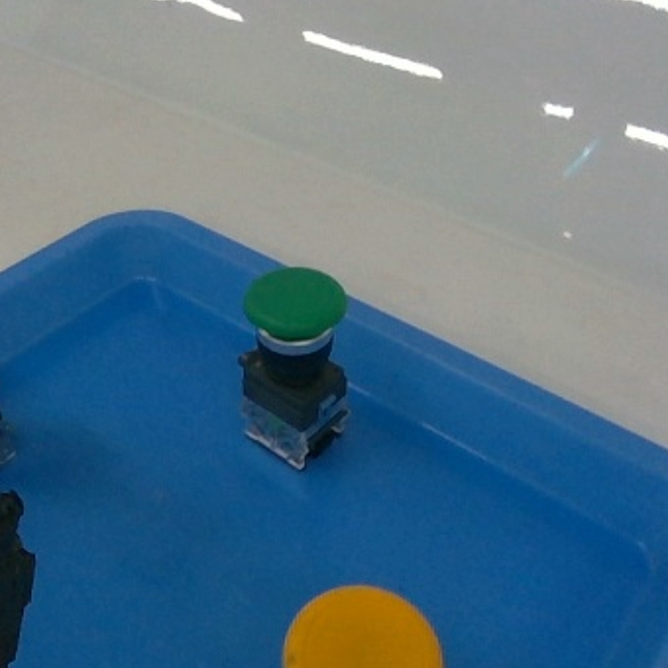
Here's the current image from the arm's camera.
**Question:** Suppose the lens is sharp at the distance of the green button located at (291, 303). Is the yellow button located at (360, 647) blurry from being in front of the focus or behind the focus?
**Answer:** in front of the focus

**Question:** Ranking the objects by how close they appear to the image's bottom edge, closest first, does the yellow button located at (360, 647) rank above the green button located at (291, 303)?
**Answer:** yes

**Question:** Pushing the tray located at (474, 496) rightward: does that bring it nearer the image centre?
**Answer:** no

